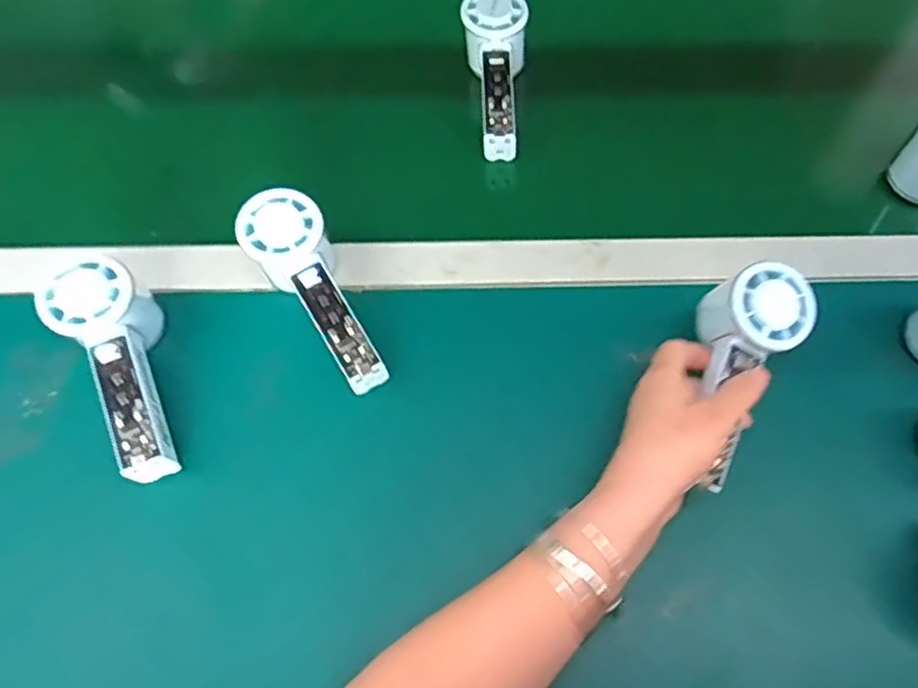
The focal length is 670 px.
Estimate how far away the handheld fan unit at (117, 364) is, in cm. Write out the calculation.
Edge pixels: (72, 260), (182, 469)
Real span ~ 16.1 cm
Span in pixels = sqrt((182 - 72)**2 + (469 - 260)**2) = 236 px
Depth = focal length * real span / span in pixels = 670 * 16.1 / 236 = 45.7 cm
